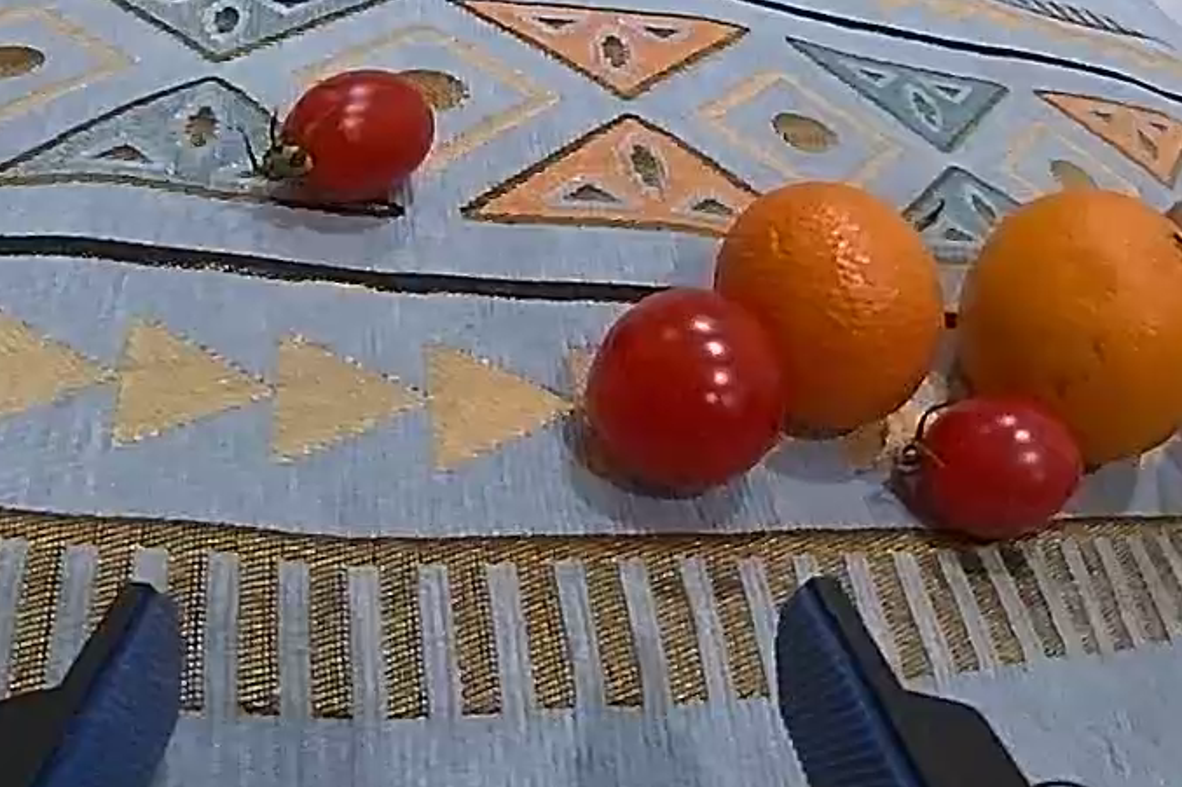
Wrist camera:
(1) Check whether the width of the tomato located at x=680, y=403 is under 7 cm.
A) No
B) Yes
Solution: B) Yes
